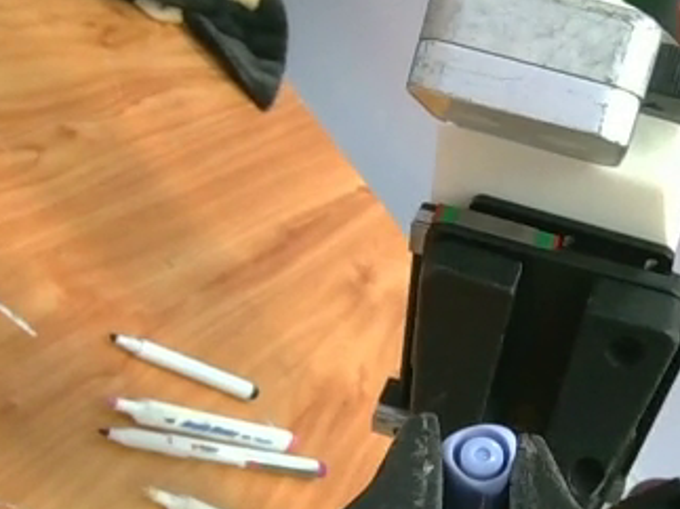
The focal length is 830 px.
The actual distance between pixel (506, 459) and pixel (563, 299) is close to 71 mm.
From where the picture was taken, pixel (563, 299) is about 181 mm away.
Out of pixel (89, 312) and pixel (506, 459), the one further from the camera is pixel (89, 312).
